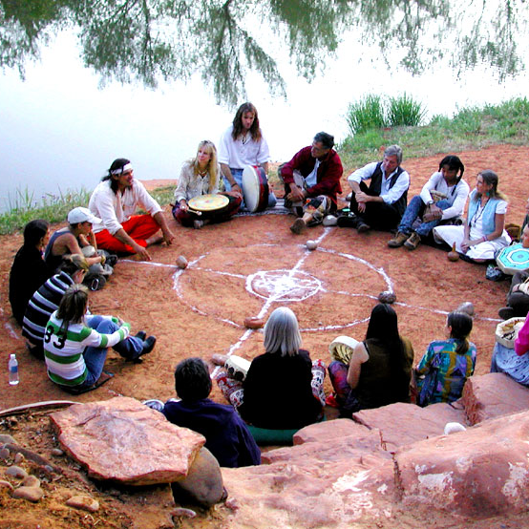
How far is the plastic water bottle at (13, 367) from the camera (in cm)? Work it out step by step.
Endpoints: (13, 353), (14, 385)
Real size ≈ 26.0 cm
Size in the image = sqrt((14 - 13)^2 + (385 - 353)^2) = 32 px
Focal length ≈ 700 px
Depth = focal length * real size / size in the image = 700 * 26.0 / 32 = 568.8 cm
